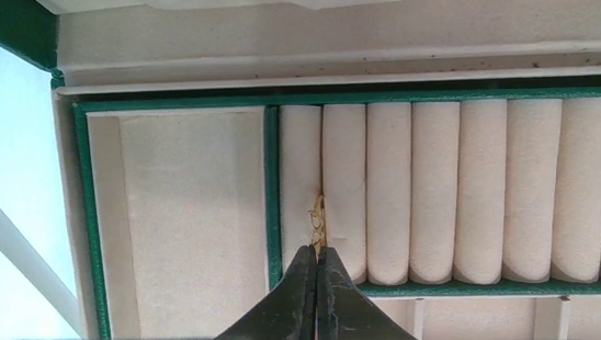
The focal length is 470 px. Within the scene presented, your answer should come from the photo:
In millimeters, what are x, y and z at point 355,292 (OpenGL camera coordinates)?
(13, -28, -104)

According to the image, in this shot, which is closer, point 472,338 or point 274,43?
point 274,43

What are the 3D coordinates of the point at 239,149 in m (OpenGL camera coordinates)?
(-0.022, 0.007, -0.177)

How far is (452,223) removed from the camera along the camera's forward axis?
15.8 centimetres

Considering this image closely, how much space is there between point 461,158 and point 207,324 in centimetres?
11.6

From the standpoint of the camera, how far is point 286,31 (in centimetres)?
15.3

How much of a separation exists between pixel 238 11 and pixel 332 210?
0.072m

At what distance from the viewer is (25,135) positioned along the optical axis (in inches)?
9.11

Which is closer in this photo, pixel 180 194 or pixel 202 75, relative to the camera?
pixel 202 75

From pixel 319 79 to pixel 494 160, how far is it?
0.064 metres

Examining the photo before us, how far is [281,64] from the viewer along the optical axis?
0.156 m

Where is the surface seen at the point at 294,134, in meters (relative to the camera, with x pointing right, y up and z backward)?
(-0.002, 0.012, -0.161)

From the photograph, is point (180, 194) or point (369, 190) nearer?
point (369, 190)

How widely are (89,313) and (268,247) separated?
72 mm

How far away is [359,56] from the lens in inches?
6.00

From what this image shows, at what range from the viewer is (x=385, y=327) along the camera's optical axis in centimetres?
8.4

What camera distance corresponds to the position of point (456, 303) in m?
0.170

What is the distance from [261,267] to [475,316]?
0.083m

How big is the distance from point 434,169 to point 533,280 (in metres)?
0.052

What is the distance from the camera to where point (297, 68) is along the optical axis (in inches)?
6.13

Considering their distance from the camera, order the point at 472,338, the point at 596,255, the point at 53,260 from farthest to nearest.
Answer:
the point at 53,260
the point at 472,338
the point at 596,255

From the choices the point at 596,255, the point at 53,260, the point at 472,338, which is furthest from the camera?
the point at 53,260

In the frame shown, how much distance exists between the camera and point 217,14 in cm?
15.5
